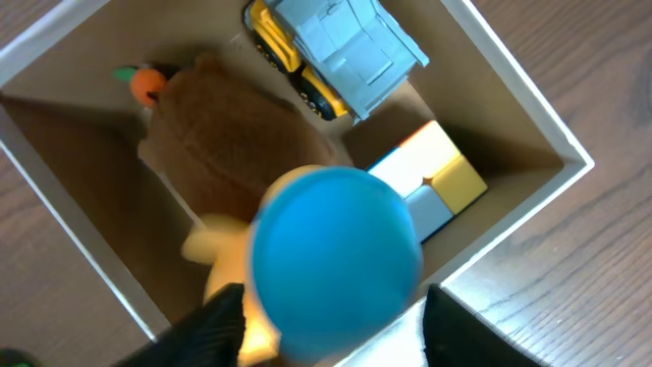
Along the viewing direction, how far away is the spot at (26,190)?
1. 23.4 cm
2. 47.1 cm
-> 1
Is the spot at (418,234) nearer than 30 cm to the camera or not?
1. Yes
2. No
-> 1
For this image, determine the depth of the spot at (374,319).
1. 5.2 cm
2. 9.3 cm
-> 2
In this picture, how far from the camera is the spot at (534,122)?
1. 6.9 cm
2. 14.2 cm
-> 2
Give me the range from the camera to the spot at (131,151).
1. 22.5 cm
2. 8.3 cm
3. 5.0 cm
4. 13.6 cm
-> 1
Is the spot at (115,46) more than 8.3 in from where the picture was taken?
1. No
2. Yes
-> 1
